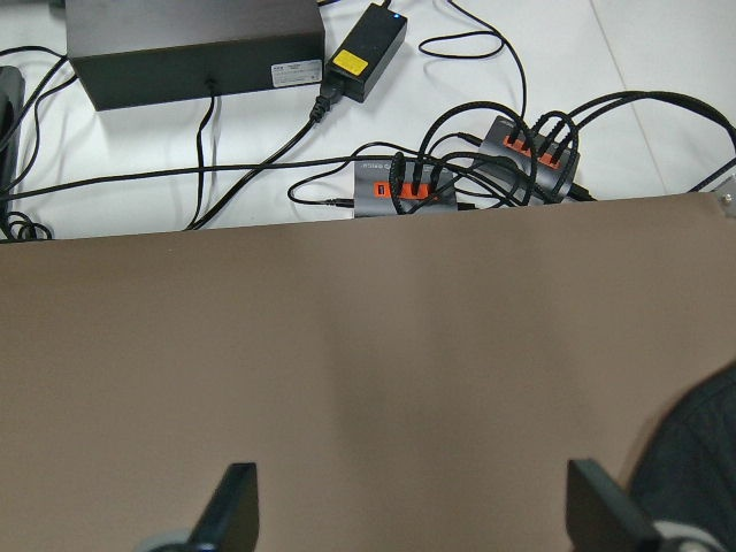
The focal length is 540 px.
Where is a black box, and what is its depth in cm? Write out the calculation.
Location: (139, 52)
Edges: (69, 55), (323, 55)
Size in pixels = 323 - 69 = 254 px
True size ~ 20.9 cm
Distance = focal length * true size / size in pixels = 540 * 20.9 / 254 = 44.4 cm
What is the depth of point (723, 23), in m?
0.639
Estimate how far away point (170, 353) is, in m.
0.345
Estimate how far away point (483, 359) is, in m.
0.369
